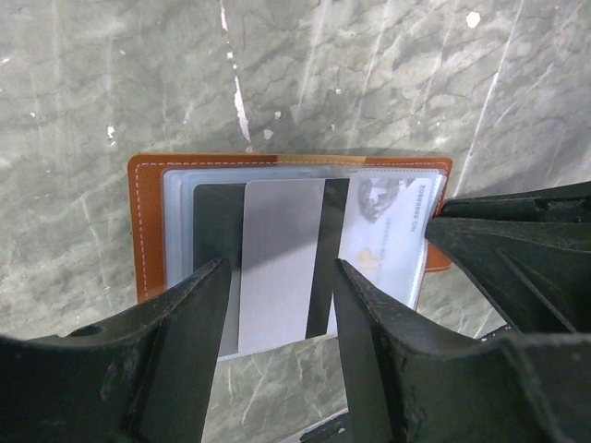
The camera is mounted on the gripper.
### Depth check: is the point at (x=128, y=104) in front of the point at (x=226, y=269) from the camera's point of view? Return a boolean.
true

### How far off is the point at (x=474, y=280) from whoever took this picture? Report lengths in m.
Roughly 0.180 m from the viewpoint.

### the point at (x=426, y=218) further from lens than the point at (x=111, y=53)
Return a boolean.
true

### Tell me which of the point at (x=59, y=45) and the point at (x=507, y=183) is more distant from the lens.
It would be the point at (x=507, y=183).

